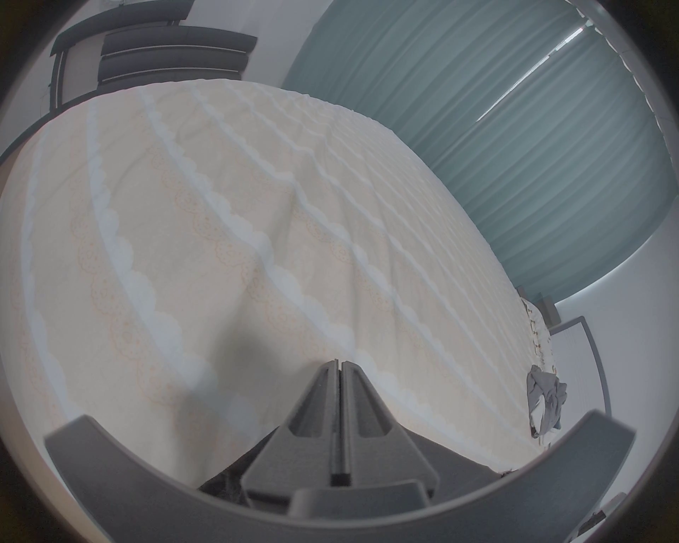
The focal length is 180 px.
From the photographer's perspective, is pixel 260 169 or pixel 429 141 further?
pixel 429 141

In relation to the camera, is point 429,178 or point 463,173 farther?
point 463,173

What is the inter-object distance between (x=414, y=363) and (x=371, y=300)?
74 millimetres

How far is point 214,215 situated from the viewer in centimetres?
11.5

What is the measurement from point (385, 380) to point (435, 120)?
1.568 metres

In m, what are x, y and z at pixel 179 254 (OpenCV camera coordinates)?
(-0.097, -0.011, 0.090)

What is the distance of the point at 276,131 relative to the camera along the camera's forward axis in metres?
0.217

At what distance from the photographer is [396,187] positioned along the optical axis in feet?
1.155

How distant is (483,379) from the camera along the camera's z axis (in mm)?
218

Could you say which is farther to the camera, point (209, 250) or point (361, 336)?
point (361, 336)

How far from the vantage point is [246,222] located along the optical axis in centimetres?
12.6

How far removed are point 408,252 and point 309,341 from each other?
184mm

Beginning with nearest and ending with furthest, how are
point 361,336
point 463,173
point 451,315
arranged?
point 361,336 → point 451,315 → point 463,173

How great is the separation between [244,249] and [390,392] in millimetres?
154

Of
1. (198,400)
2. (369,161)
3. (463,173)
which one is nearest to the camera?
(198,400)

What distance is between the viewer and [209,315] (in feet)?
0.284

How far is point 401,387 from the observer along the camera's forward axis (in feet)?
0.443

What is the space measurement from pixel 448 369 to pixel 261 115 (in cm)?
43.8

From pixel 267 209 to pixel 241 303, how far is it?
82mm

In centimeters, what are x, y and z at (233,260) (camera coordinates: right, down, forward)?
(-6.7, -0.8, 10.9)

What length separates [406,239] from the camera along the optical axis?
0.257m

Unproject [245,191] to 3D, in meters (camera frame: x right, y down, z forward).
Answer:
(-0.080, -0.070, 0.140)

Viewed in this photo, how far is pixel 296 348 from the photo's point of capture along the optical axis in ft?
0.353
